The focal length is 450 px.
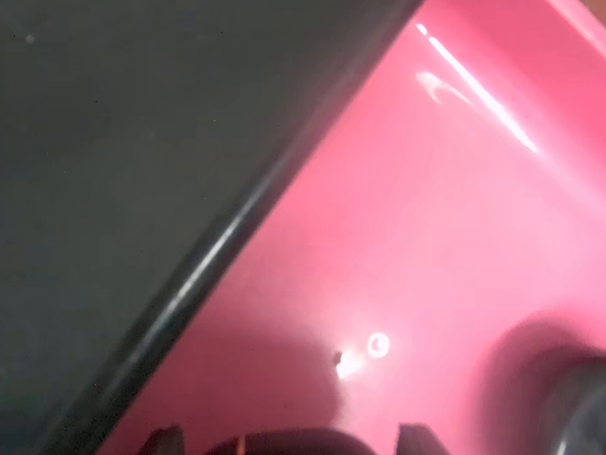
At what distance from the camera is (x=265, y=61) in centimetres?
6.7

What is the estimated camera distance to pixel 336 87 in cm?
6.6

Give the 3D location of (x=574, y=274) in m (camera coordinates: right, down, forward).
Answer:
(0.084, 0.013, 0.142)

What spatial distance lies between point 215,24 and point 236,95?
0.037 ft

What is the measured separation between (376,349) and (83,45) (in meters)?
0.101

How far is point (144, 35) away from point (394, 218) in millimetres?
89

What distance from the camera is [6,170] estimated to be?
0.065 meters

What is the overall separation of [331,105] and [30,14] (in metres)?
0.046

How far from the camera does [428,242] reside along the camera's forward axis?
0.135m

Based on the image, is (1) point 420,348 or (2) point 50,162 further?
(1) point 420,348

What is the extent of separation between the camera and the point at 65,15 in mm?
63

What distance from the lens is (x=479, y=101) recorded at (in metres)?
0.142

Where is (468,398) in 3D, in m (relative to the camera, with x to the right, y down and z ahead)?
(0.047, 0.045, 0.134)

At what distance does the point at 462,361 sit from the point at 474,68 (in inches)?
3.33

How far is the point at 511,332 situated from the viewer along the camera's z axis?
0.137 meters

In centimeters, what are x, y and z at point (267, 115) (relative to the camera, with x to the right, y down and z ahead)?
(-0.5, -1.6, 6.5)

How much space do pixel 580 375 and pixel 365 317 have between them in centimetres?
5.8

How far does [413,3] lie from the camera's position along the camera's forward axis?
7.1cm

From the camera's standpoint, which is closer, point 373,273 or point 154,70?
point 154,70

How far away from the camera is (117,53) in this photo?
6.4 centimetres

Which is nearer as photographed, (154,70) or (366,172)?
(154,70)
